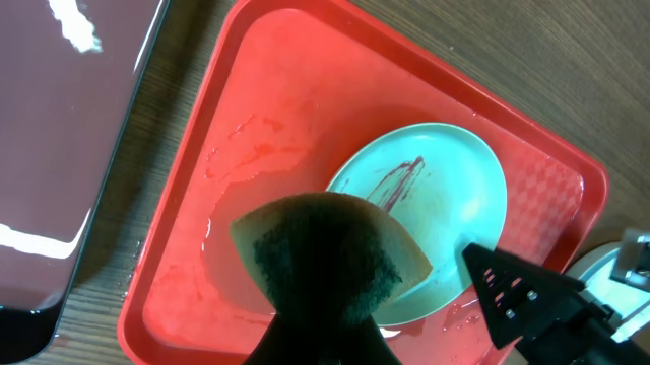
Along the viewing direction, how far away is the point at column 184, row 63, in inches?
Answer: Approx. 8.0 inches.
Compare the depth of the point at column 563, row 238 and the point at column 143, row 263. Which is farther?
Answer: The point at column 563, row 238.
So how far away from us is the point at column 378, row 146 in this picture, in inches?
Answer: Approx. 9.8 inches.
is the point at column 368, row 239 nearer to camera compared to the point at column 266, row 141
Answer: Yep.
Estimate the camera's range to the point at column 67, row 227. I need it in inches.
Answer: Approx. 8.3 inches.
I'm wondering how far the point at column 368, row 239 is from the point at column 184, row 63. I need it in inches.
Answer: Approx. 7.1 inches.
